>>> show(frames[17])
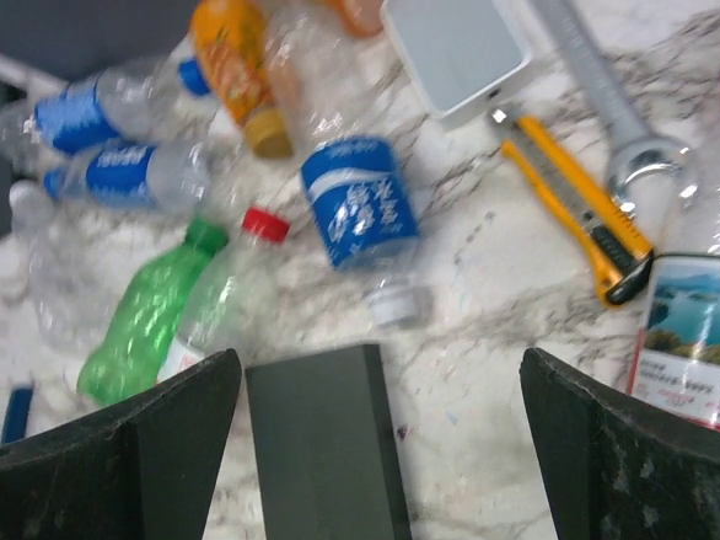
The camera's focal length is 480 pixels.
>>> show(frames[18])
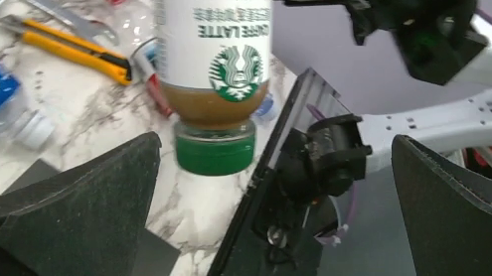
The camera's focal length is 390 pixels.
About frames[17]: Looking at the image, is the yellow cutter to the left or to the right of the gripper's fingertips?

right

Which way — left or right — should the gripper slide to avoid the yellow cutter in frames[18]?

right

